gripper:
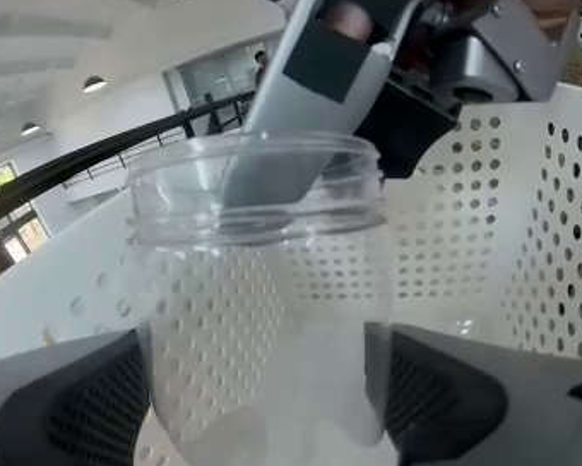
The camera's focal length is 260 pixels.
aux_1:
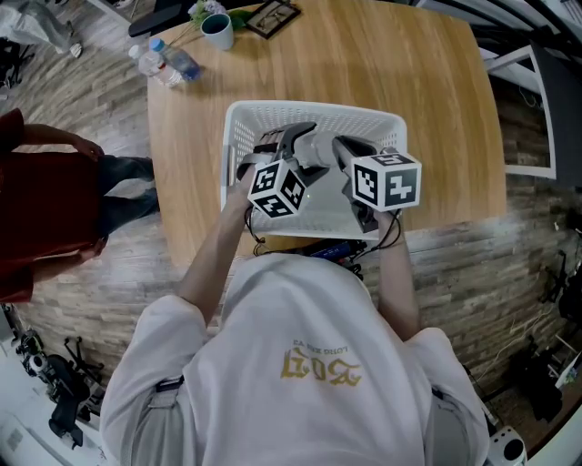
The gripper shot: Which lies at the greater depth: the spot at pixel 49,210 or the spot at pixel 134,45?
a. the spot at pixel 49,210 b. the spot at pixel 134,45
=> a
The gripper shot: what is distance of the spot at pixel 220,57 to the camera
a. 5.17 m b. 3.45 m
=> a
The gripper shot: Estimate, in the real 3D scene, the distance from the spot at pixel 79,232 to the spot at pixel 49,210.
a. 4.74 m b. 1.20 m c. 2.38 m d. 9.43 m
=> d
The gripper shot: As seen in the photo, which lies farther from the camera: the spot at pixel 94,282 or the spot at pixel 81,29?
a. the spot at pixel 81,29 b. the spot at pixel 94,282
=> a
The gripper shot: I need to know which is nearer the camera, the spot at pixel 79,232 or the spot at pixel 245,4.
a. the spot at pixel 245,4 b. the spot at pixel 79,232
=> b
